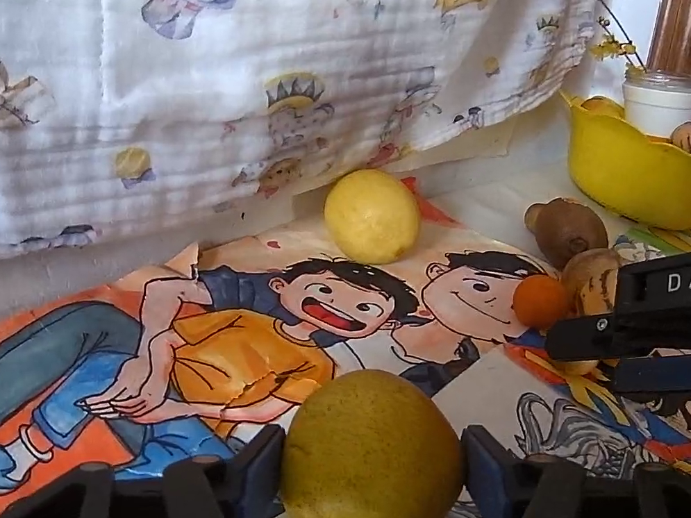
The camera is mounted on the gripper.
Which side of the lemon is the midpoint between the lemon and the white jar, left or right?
right
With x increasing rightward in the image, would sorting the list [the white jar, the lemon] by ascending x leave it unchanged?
no
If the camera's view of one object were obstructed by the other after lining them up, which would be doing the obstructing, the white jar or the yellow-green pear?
the yellow-green pear
